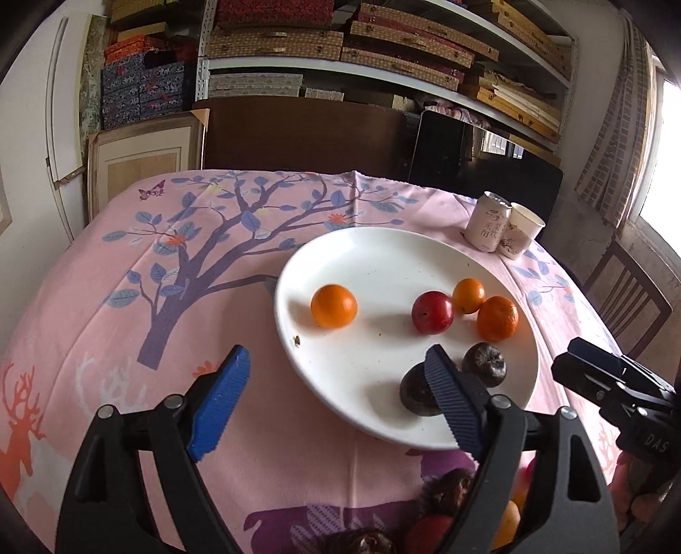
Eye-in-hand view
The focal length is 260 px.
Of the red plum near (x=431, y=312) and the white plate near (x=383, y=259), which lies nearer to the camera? It looks like the red plum is nearer.
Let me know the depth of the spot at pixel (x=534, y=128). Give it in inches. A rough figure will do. It's about 35in away.
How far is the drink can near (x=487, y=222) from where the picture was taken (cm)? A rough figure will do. The depth is 36cm.
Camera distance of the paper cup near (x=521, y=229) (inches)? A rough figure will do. Estimated at 14in.
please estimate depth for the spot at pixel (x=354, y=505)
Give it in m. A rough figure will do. About 0.12m.
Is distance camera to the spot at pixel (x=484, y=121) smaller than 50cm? nope
